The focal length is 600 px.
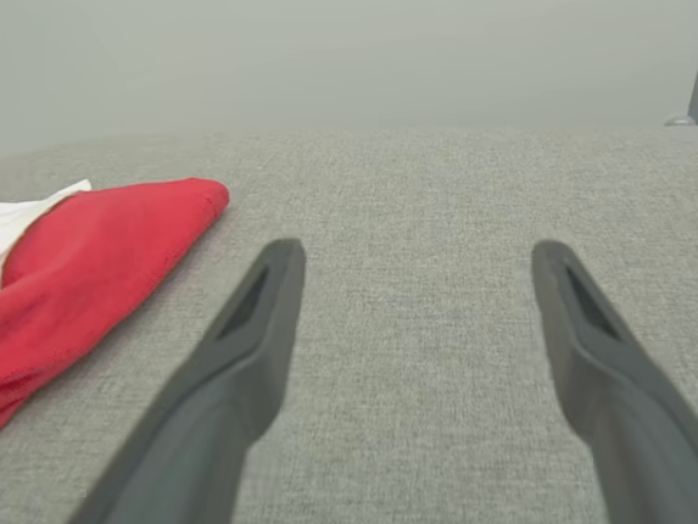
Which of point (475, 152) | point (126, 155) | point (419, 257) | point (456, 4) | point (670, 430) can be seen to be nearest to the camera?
point (670, 430)

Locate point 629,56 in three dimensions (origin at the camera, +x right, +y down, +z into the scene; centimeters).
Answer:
(30.2, -22.2, 59.8)

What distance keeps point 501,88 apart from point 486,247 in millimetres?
447

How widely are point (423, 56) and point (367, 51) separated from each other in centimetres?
6.3

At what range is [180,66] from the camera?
71.1cm

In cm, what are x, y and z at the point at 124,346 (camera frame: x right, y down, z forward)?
(-8.4, 3.2, 24.2)

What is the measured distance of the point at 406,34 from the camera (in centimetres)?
63.3

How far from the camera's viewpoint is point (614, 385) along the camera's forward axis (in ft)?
0.234

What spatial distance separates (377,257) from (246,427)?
0.187 meters

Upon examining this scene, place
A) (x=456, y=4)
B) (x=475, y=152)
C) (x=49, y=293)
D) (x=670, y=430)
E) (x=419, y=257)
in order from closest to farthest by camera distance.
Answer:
(x=670, y=430) → (x=49, y=293) → (x=419, y=257) → (x=475, y=152) → (x=456, y=4)

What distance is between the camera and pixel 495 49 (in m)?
0.623

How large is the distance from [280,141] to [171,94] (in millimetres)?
399

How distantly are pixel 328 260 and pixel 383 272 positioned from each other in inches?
1.06

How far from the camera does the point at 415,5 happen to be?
0.613 metres

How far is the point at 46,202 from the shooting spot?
0.970 feet

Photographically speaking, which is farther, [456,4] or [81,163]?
[456,4]

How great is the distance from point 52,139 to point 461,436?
774 mm

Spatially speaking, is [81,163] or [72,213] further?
[81,163]

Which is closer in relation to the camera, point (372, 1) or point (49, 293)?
point (49, 293)

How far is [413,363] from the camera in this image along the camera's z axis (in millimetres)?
213

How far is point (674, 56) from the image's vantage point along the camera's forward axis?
589 mm

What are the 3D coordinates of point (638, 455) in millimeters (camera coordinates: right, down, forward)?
(32, 22, 65)

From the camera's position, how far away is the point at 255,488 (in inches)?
7.34
